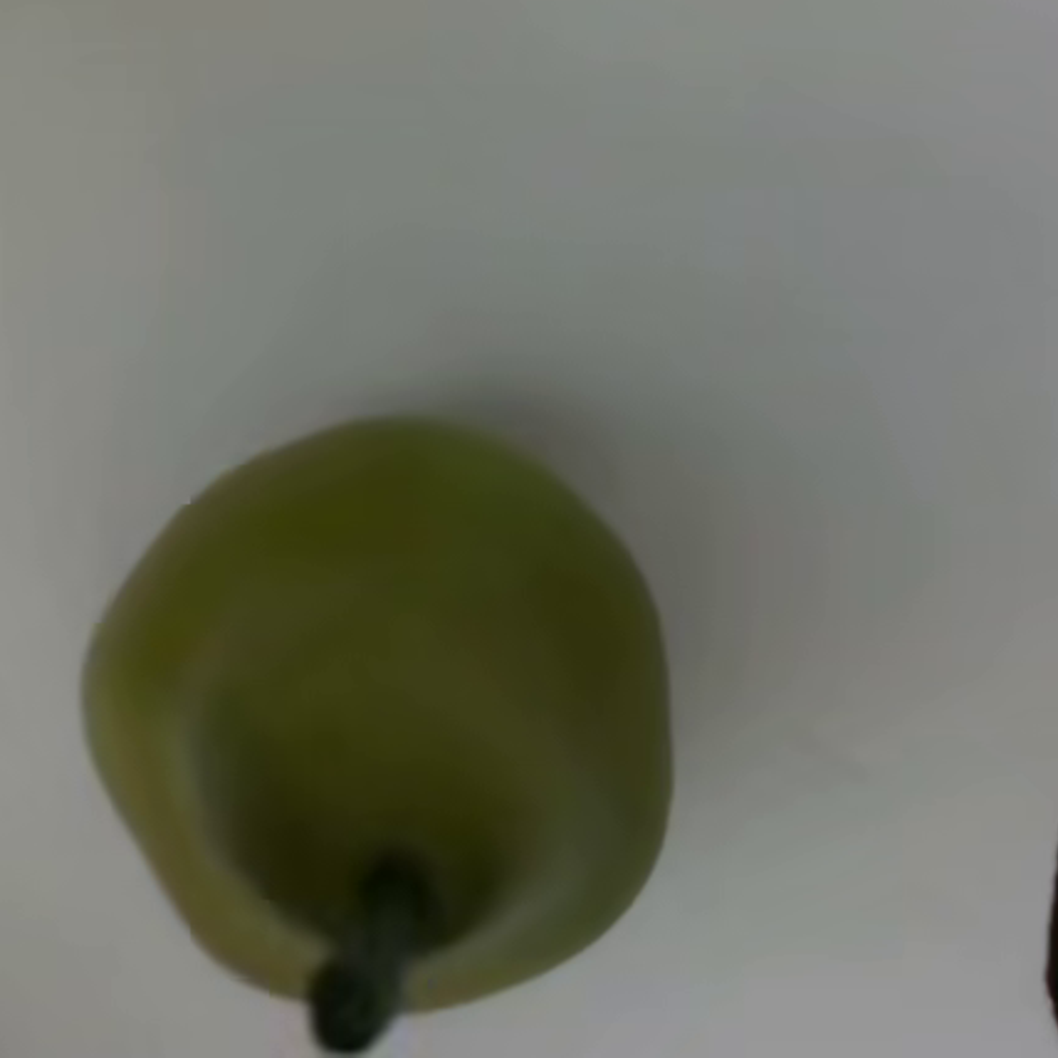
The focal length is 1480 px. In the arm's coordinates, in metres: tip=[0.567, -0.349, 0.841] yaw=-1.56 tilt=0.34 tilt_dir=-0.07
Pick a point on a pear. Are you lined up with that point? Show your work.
Pear: pixel (381, 723)
Where the gripper would land: (471, 810)
Gap right in the image ≈ -0.008 m
Gap up in the image ≈ 0.007 m
Image right, in the arm's axes = (cos(yaw), sin(yaw)) = (cos(-1.56), sin(-1.56)) = (0.011, -1.000)
Image up, in the arm's axes = (-sin(yaw), cos(yaw)) = (1.000, 0.011)
Move = gap right × image right + gap up × image up = -0.008 × (0.011, -1.000) + 0.007 × (1.000, 0.011) = (0.007, 0.008) m
New position = tip + move = (0.567, -0.349) + (0.007, 0.008) = (0.574, -0.341) m
Distance to move = √(0.007² + 0.008²) = 0.011 m
Lined up (within 0.02 m)? 0.011 < 0.02, so yes
